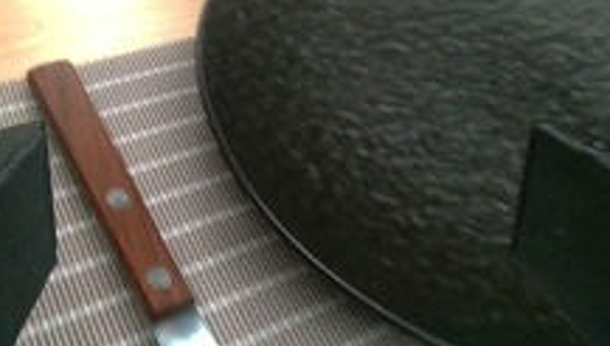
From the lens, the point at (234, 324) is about 6.6 inches away.
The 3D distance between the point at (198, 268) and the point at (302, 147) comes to 1.9 inches.
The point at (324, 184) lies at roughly 7.3 inches from the camera.
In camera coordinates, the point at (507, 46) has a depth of 10.0 inches.
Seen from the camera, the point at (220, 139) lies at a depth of 6.8 inches.
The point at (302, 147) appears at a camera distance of 7.5 inches.
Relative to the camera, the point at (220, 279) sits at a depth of 6.9 inches.
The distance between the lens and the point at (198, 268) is 6.9 inches.
